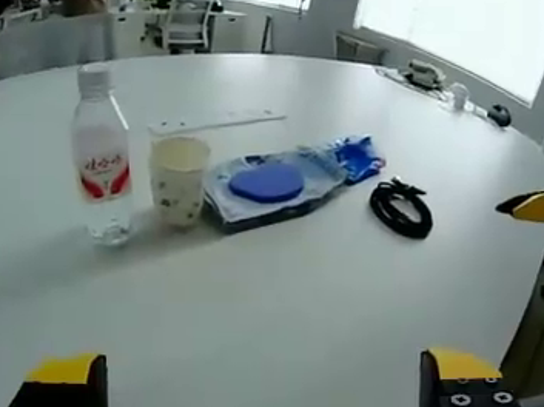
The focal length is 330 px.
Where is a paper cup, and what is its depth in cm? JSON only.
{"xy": [181, 159], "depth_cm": 33.4}
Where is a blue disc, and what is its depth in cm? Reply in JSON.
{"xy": [273, 182], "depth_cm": 43.5}
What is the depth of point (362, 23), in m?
2.537
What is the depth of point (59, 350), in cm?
20.9
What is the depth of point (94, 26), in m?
0.886
